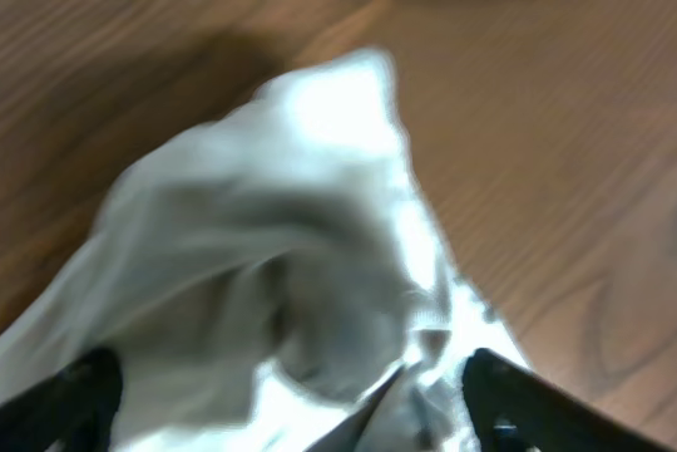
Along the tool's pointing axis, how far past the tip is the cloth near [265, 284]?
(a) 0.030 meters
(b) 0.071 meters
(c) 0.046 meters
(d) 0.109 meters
c
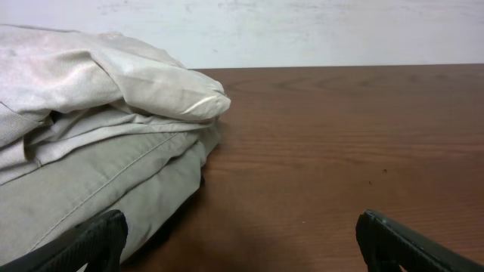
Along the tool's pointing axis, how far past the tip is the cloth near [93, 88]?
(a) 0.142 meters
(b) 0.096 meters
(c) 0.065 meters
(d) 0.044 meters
b
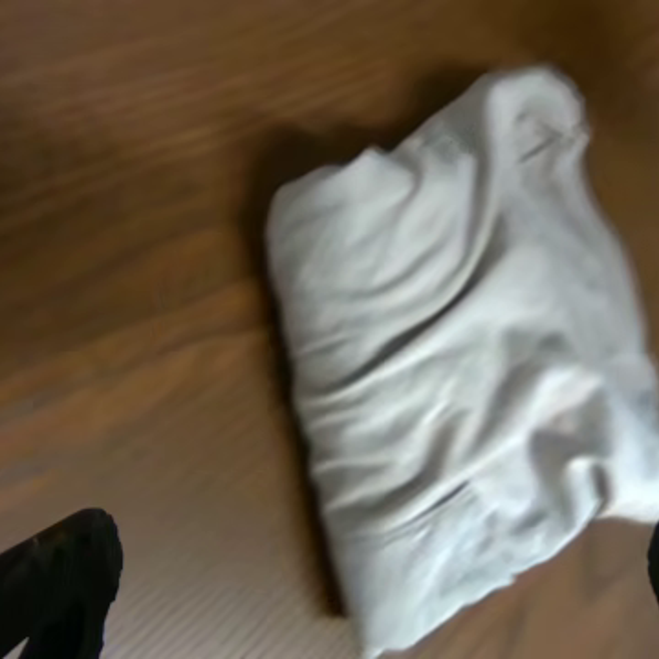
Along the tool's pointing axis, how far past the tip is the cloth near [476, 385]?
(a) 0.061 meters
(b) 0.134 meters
b
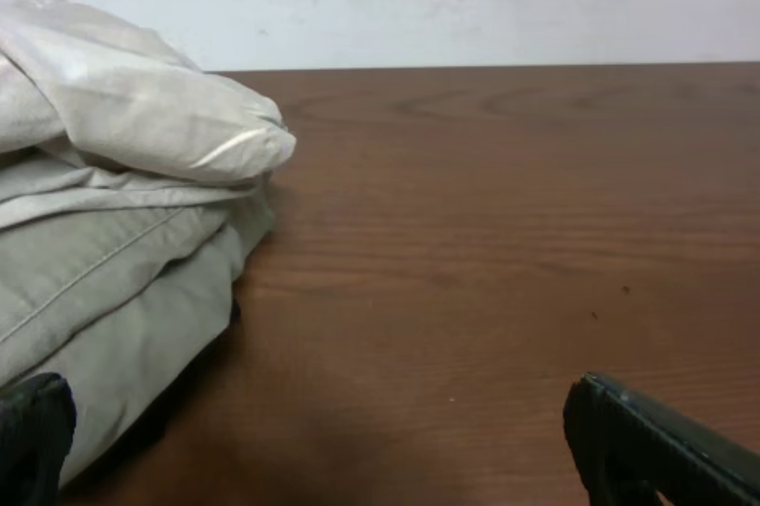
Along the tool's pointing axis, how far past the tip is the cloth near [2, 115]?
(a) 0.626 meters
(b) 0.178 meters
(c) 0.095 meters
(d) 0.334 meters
c
